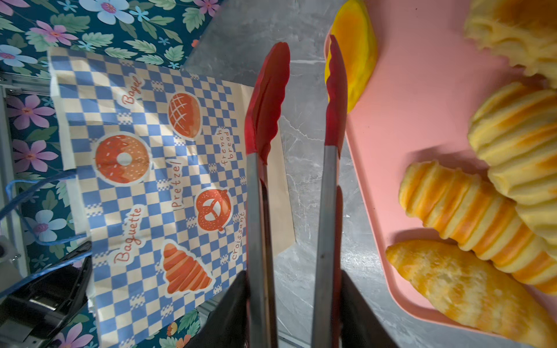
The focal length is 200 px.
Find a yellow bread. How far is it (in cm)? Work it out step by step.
Position in the image: (473, 293)
Endpoints: (458, 322), (490, 264)
Size in the image = √((490 - 458)² + (322 - 264)²) = 66 px
Physical size ≈ 6.1 cm
Distance from the camera = focal length · physical size / size in the image = 200 · 6.1 / 66 = 18.5 cm
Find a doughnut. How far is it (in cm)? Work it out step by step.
Position in the image: (122, 156)
Endpoints: (120, 133), (124, 184)
Size in the image = √((124 - 120)² + (184 - 133)²) = 51 px
Physical size ≈ 5.0 cm
Distance from the camera = focal length · physical size / size in the image = 200 · 5.0 / 51 = 19.6 cm
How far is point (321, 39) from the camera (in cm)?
30.1
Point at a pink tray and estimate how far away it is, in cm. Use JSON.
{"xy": [434, 79], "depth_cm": 21.5}
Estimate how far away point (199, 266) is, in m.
0.239
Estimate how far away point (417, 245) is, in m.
0.225
